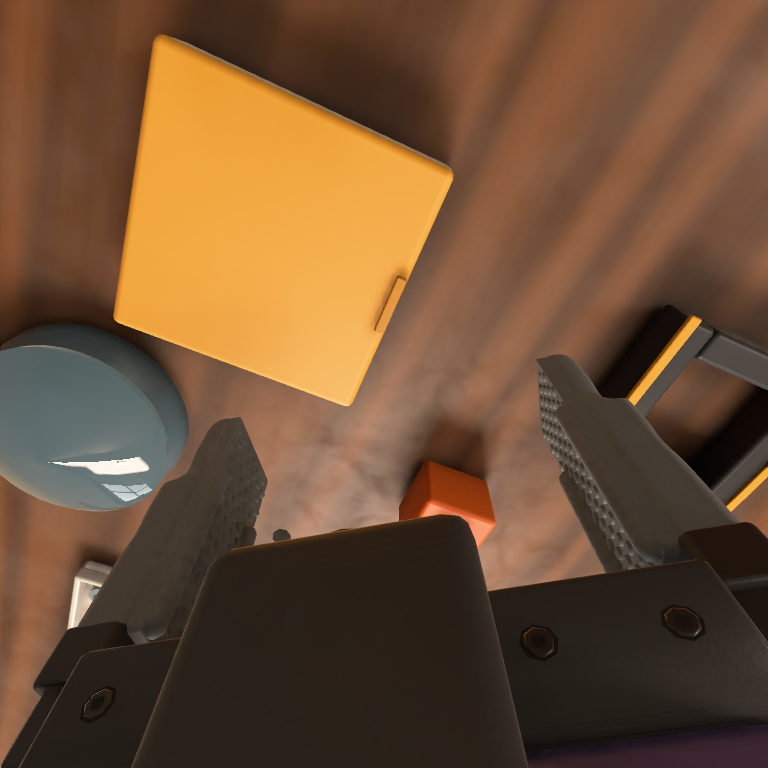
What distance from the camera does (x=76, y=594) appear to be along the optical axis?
36.5 cm

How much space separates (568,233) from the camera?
243mm

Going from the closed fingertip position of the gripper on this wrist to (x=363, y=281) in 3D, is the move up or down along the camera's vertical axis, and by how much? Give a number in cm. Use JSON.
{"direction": "up", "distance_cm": 6.2}

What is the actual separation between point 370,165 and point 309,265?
2.04 inches

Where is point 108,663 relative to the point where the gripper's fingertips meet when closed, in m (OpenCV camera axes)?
(-0.044, 0.029, -0.085)

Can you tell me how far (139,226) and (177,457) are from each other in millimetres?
148

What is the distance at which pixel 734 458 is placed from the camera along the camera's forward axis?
0.279 m

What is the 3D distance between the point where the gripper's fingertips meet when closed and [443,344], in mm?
126

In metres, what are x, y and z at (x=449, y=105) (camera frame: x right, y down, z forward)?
(0.030, -0.126, 0.217)

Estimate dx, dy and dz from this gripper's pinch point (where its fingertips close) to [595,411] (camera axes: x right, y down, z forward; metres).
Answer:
(0.048, -0.006, -0.042)

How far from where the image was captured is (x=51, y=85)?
0.219 metres

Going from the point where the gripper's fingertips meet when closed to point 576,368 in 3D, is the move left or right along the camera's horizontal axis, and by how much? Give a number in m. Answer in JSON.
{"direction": "right", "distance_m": 0.052}

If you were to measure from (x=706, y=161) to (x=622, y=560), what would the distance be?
212 millimetres

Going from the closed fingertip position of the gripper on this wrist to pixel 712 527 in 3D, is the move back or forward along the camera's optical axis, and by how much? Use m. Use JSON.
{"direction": "back", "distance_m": 0.078}

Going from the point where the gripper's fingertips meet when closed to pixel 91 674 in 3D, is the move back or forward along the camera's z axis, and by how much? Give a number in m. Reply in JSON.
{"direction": "back", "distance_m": 0.086}

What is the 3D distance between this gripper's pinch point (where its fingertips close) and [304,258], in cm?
10.5

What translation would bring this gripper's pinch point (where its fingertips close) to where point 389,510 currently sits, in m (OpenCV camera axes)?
(0.001, 0.076, 0.179)

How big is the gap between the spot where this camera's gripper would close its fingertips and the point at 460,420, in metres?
0.148

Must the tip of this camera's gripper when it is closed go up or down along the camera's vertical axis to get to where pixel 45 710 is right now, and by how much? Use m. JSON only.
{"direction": "down", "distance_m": 0.041}

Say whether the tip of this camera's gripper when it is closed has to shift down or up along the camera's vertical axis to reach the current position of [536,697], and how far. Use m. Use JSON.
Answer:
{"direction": "down", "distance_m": 0.023}
